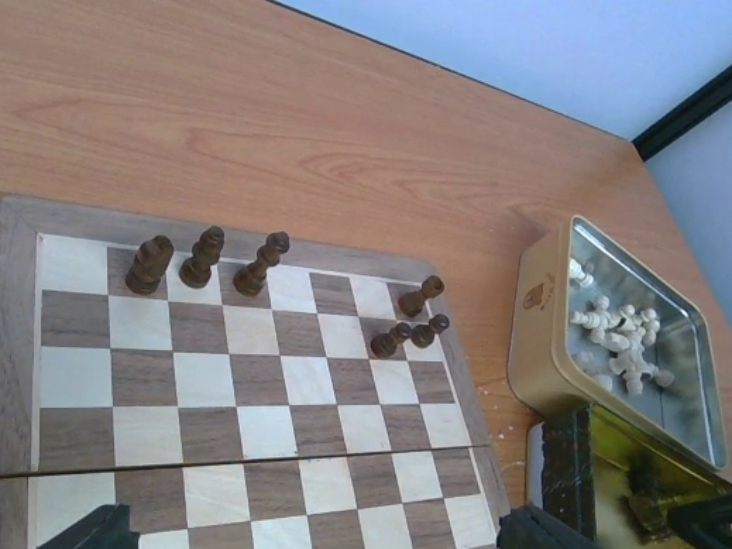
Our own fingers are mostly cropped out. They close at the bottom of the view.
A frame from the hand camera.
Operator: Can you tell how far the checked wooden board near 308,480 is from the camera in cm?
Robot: 28.6 cm.
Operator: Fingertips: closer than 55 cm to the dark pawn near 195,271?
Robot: Yes.
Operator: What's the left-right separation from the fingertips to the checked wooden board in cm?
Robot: 0.5 cm to the left.
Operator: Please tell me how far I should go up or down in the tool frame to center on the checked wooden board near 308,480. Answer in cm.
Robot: 11.4 cm down.
